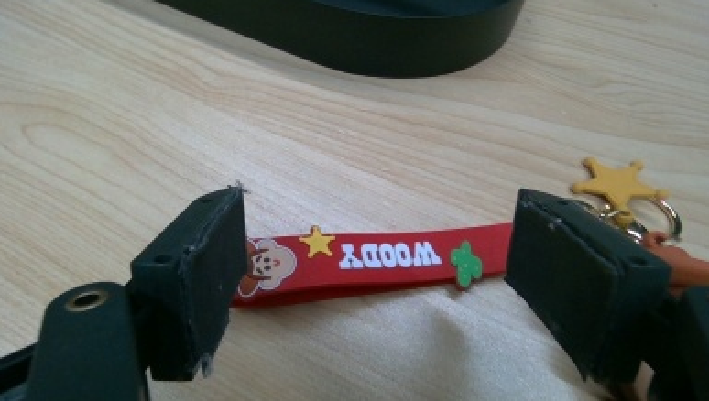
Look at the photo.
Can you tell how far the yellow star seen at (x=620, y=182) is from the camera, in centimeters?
15.3
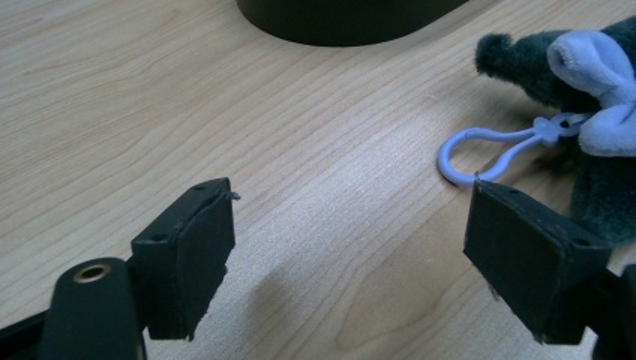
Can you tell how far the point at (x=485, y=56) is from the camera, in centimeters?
13.8
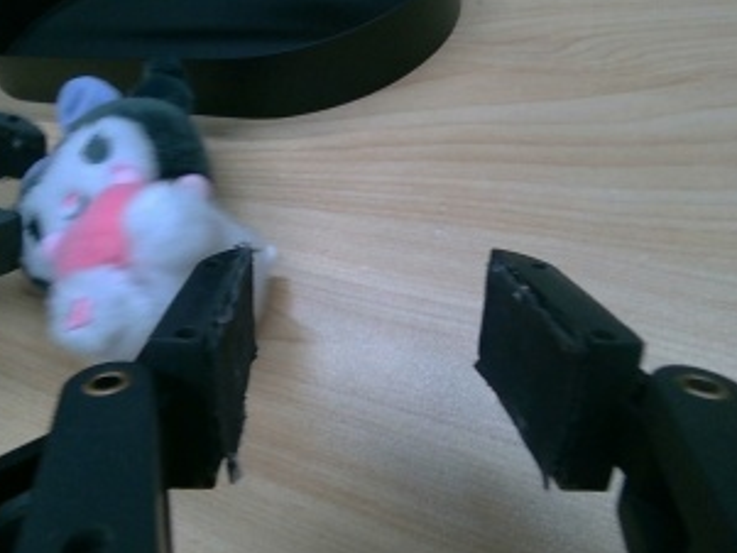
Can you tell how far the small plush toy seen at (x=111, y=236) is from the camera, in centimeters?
12.6
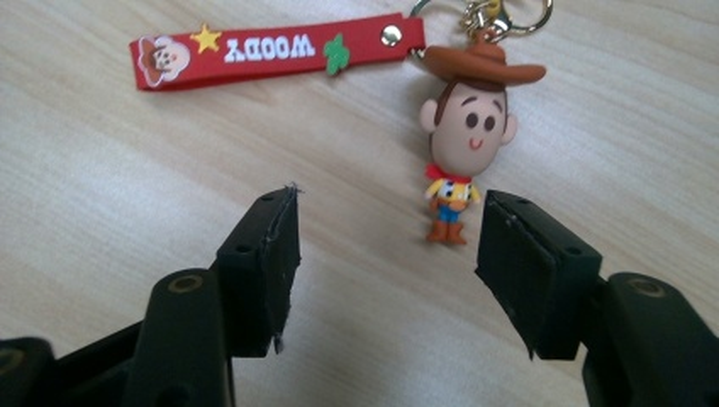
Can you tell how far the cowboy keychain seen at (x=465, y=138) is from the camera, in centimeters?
12.5
